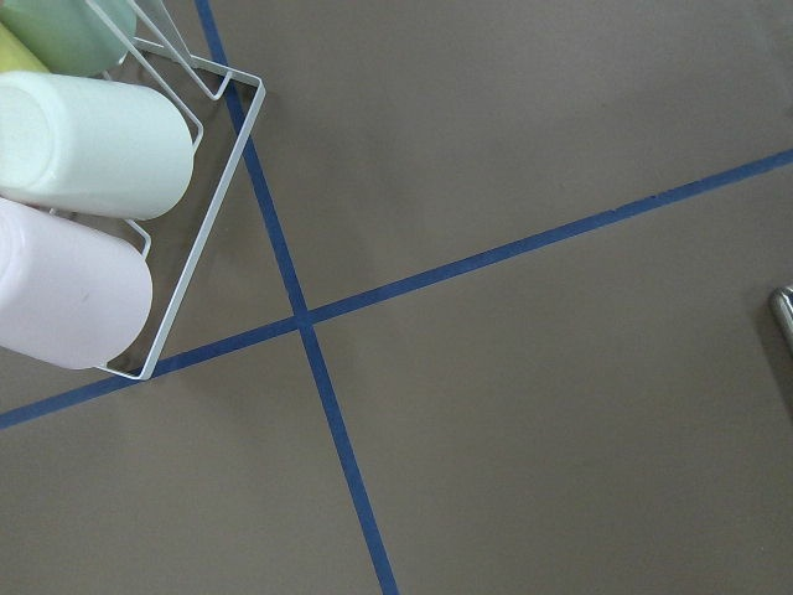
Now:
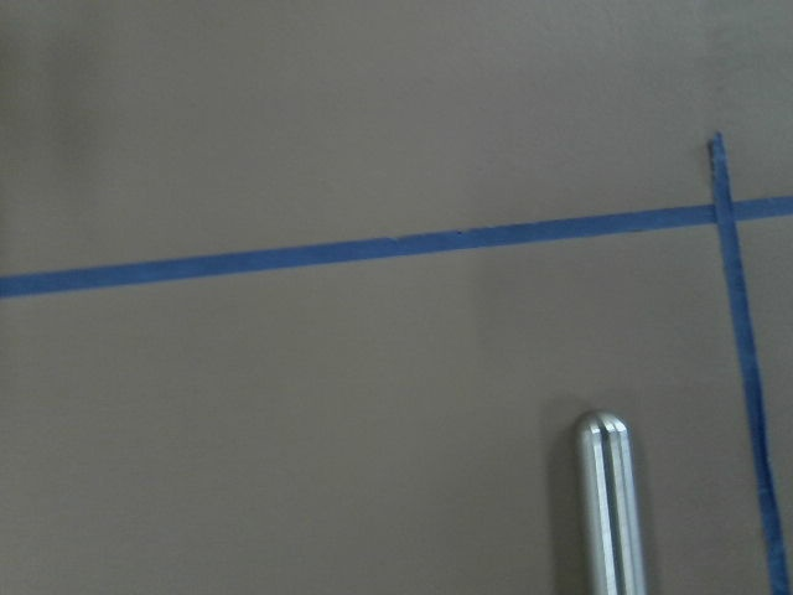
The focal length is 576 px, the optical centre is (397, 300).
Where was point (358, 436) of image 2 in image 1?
[629, 340]
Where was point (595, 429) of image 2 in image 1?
[785, 295]
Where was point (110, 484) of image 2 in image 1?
[484, 403]
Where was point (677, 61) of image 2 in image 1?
[759, 56]
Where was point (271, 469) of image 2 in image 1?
[581, 372]
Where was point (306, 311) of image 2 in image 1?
[573, 268]
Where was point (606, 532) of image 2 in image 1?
out of view
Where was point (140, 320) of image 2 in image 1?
[472, 297]
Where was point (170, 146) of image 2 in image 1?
[459, 186]
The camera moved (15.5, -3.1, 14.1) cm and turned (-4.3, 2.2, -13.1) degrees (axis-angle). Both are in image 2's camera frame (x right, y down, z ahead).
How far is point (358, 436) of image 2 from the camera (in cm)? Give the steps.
Same point in image 1: (629, 340)
Lens distortion: small
With the camera's turn undone = (629, 340) rotated by (4.3, -2.2, 13.1) degrees = (593, 345)
Parallax in x = 593 − 358 = 235 px
Pixels from centre = 593 − 397 = 196 px
Depth = (focal length × move right − pixels from centre × move ahead) / parallax = (576 × 15.5 − 196 × 14.1) / 235 = (8928 − 2763.6) / 235 = 6164.4 / 235 = 26.2 cm
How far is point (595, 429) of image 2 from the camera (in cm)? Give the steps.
Same point in image 1: (785, 295)
Lens distortion: small
With the camera's turn undone = (785, 295) rotated by (4.3, -2.2, 13.1) degrees = (749, 336)
Parallax in x = 749 − 595 = 154 px
Pixels from centre = 749 − 397 = 352 px
Depth = (focal length × move right − pixels from centre × move ahead) / parallax = (576 × 15.5 − 352 × 14.1) / 154 = (8928 − 4963.2) / 154 = 3964.8 / 154 = 25.7 cm
